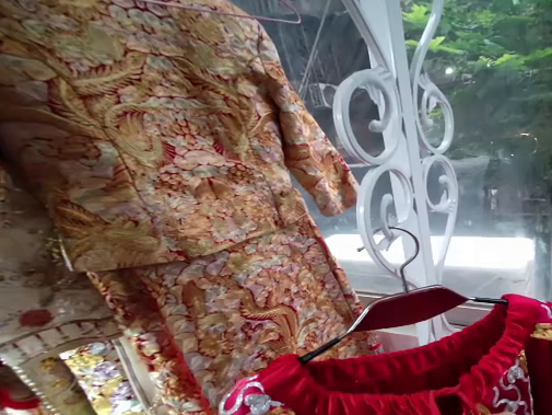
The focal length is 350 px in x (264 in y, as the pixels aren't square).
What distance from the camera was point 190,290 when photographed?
0.518 metres

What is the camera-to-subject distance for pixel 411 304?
0.981 feet

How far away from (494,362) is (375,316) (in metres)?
0.142

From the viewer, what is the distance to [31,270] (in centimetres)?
52.4

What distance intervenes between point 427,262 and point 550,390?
268mm

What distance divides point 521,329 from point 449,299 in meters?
0.105

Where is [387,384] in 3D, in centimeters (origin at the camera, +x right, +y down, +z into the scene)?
(11.2, 25.3, 33.2)

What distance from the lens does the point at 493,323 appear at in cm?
32.1

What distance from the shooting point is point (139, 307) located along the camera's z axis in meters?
0.510

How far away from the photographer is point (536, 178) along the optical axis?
19.82 inches

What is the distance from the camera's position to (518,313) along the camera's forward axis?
301mm

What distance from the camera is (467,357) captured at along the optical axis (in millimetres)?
326

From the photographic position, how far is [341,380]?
331mm

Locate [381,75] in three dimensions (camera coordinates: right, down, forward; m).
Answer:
(0.085, -0.140, 0.290)

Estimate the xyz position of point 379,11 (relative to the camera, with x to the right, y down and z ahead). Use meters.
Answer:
(0.085, -0.208, 0.301)
